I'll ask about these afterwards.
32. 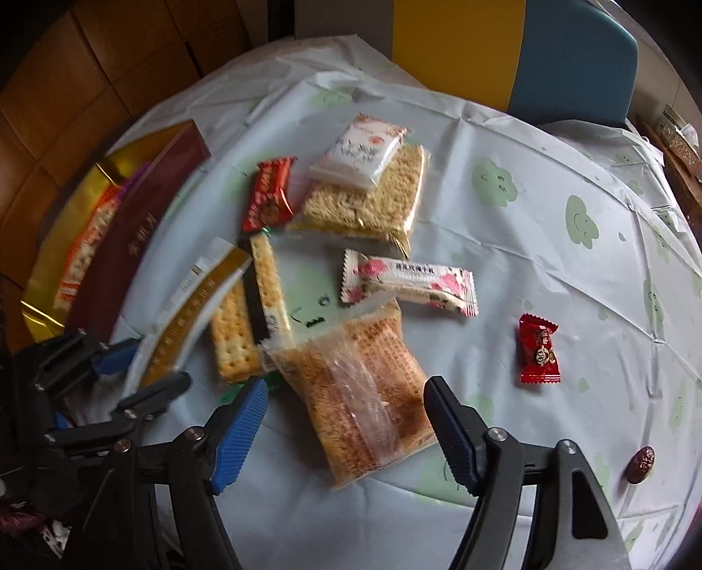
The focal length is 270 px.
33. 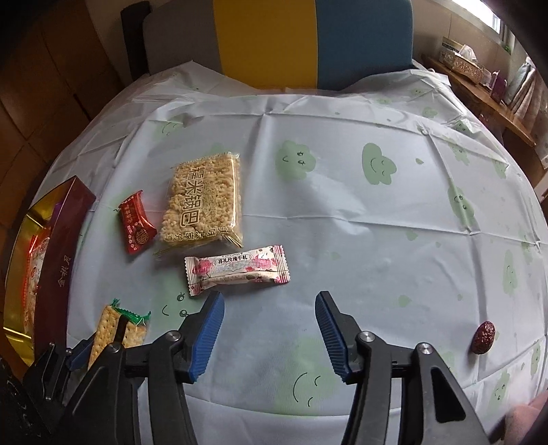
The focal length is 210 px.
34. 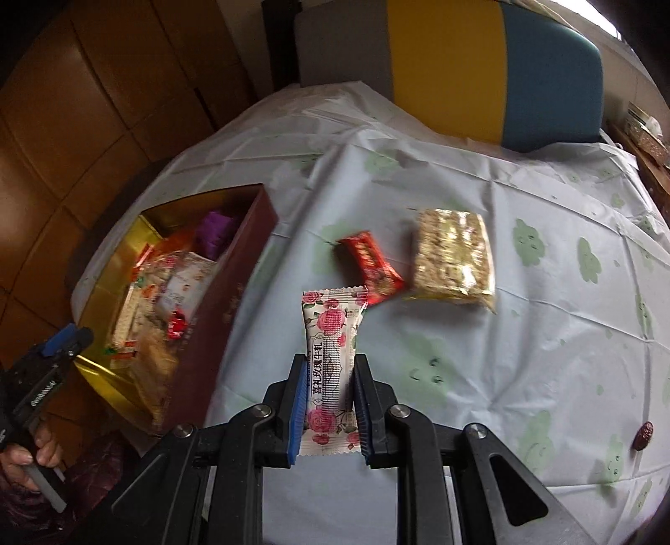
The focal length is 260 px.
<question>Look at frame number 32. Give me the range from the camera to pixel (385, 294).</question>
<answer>0.148 meters from the camera.</answer>
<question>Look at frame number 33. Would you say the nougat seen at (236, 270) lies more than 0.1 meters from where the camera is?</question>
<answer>Yes</answer>
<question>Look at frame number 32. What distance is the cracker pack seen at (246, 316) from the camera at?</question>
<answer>It's roughly 0.145 meters from the lens.</answer>
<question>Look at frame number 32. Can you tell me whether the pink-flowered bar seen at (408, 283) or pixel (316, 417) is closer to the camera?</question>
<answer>pixel (316, 417)</answer>
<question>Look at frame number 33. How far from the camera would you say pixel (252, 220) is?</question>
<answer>It's about 0.191 meters away.</answer>
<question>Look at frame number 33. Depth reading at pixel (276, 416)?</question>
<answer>0.104 meters or so.</answer>
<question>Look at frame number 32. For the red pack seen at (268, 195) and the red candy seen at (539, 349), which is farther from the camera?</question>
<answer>It would be the red pack.</answer>
